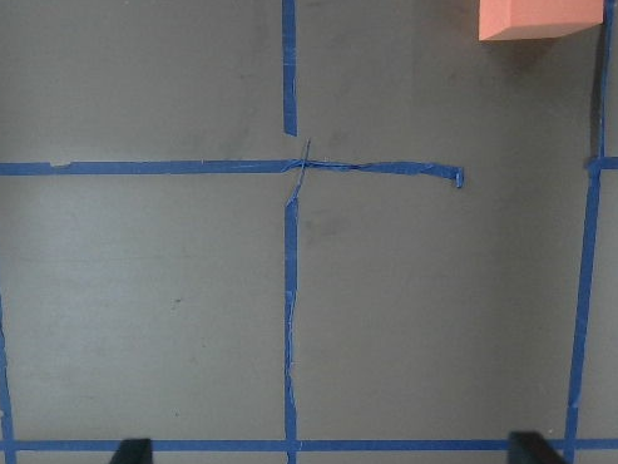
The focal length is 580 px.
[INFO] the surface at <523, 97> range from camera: 45 centimetres
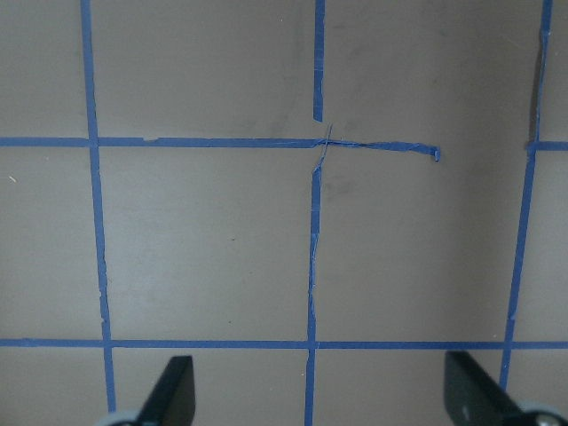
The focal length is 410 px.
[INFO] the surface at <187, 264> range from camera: 48 centimetres
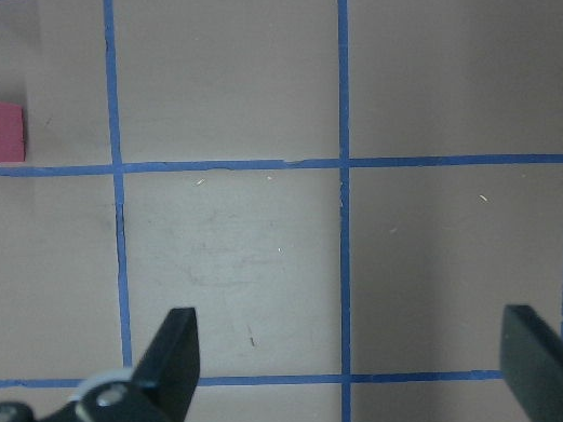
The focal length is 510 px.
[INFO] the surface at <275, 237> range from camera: 54 centimetres
